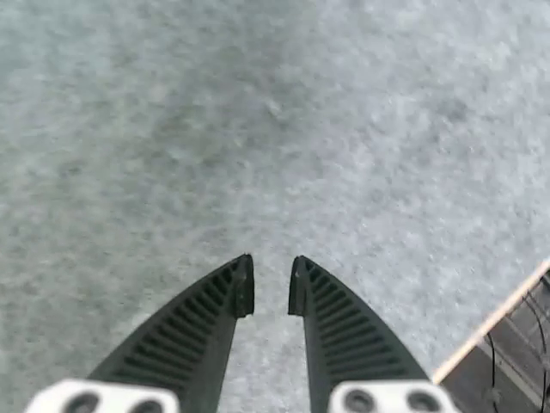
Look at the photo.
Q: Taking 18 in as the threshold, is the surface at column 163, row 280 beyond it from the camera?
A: No
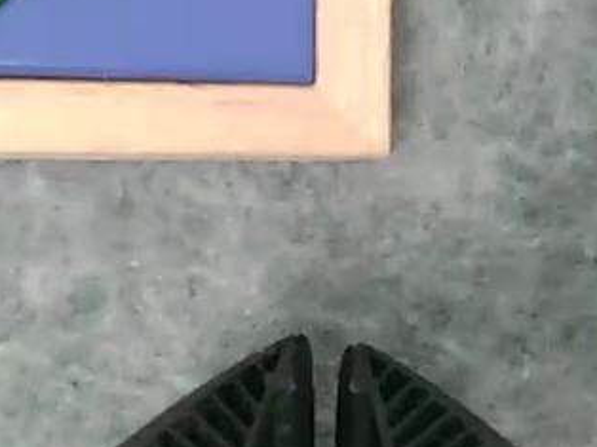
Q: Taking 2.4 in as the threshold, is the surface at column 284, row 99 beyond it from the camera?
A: Yes
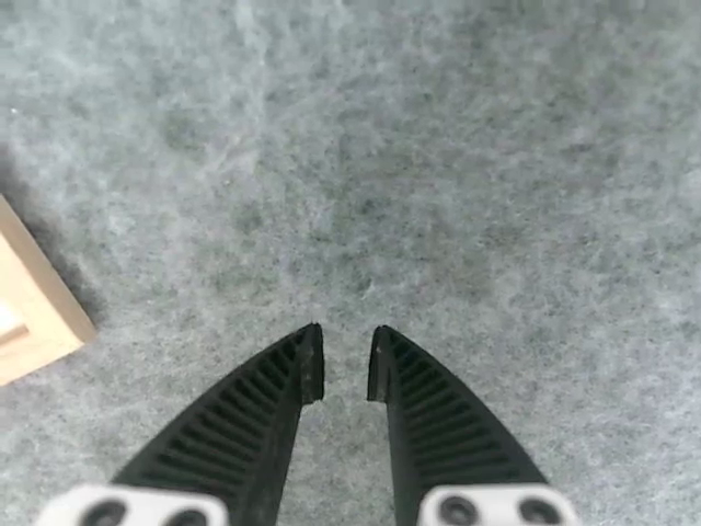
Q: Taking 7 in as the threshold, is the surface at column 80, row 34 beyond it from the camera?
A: No
